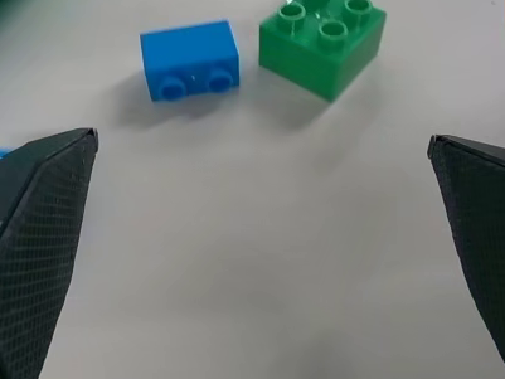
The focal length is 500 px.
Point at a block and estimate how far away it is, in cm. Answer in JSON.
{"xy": [320, 39], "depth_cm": 15.7}
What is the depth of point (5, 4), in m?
0.213
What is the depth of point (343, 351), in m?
0.109
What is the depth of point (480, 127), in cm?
15.1
